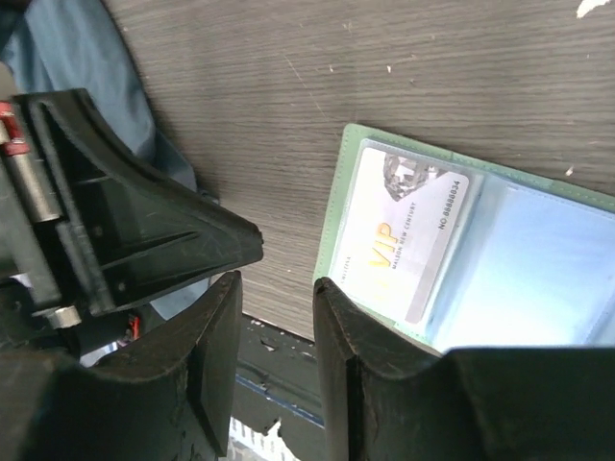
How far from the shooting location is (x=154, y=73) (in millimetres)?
321

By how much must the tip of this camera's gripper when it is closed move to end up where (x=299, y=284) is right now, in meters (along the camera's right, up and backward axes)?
(0.005, -0.017, -0.133)

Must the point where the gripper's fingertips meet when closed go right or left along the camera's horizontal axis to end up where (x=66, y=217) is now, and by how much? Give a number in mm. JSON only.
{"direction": "left", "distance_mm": 90}

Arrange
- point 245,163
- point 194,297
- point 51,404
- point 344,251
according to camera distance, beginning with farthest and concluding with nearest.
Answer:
point 194,297 > point 245,163 > point 344,251 > point 51,404

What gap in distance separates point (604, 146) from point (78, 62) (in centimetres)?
36.6

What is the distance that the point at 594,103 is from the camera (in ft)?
0.551

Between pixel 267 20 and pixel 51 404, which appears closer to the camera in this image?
pixel 51 404

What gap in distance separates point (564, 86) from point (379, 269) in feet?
0.389

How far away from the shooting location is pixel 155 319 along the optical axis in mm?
388

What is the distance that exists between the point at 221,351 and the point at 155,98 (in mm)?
286

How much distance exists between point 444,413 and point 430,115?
18.9 cm

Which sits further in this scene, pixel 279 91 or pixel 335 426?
pixel 279 91

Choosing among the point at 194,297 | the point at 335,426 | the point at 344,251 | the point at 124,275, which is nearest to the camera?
the point at 335,426

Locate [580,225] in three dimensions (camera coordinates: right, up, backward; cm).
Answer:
(11.2, 0.2, -17.5)

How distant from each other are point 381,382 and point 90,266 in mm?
169

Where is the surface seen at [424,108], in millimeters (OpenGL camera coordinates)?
(57, 60, -206)

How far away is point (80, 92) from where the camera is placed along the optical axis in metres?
0.189

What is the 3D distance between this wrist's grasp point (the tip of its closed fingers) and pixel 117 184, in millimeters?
91

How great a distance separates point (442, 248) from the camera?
0.690 feet

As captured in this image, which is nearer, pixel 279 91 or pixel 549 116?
pixel 549 116

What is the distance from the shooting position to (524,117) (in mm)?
183

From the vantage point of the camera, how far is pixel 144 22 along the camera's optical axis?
313 millimetres

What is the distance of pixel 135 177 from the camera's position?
184mm

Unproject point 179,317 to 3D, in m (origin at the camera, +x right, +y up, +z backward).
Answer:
(-0.031, -0.021, -0.100)

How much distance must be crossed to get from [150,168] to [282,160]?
0.089 m

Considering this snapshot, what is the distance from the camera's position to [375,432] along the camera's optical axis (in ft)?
0.187

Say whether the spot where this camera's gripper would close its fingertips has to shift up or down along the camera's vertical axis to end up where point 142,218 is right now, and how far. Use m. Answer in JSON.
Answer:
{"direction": "up", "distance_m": 0.026}
